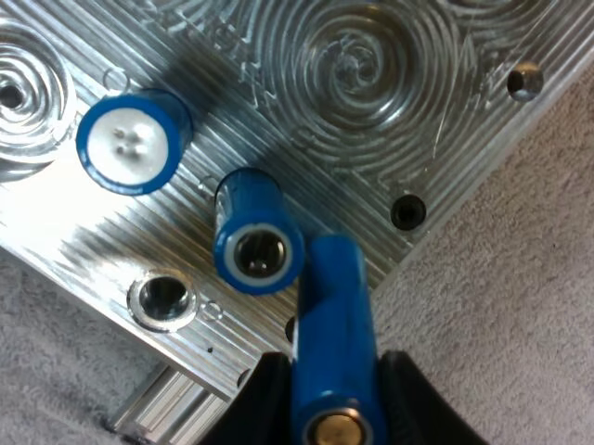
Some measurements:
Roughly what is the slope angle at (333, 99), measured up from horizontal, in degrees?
2
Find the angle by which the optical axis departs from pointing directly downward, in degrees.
19
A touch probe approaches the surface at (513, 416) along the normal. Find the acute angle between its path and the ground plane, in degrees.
90
